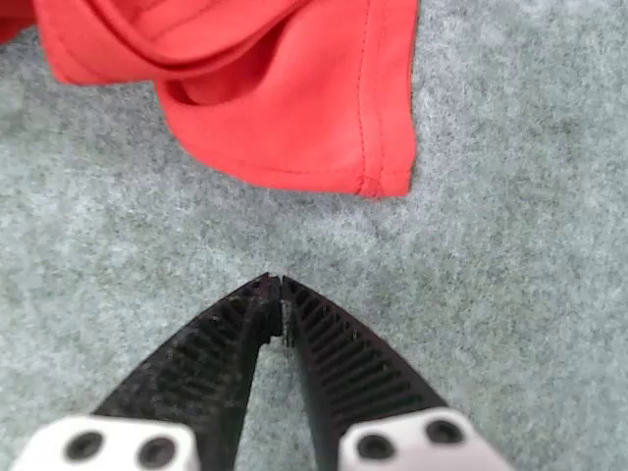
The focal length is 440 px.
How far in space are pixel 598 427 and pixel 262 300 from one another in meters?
0.122

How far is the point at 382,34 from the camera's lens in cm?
13.5

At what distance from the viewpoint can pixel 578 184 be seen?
0.151 meters

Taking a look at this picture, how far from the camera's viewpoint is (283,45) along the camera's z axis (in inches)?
4.86

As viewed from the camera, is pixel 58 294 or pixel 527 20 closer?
pixel 58 294

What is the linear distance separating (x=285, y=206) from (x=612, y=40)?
12.8 centimetres

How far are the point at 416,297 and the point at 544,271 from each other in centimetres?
4.5

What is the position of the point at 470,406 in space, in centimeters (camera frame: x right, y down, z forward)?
(5.1, 5.6, 14.2)

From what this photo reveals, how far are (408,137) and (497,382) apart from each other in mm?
83

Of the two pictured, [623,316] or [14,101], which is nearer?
[14,101]

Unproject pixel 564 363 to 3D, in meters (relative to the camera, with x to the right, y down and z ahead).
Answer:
(0.084, 0.044, 0.147)

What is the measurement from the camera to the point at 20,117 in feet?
0.430

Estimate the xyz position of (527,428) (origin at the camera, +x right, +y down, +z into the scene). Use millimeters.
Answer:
(71, 64, 145)

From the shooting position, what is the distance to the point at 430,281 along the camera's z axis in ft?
0.469

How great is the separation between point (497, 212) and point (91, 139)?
0.129 meters

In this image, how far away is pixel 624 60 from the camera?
0.155m

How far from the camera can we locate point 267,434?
5.37 inches

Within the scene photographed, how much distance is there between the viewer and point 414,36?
14.5 centimetres

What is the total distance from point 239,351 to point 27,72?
10.5 centimetres

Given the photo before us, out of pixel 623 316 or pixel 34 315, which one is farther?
pixel 623 316

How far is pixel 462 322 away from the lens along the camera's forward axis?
14.3cm
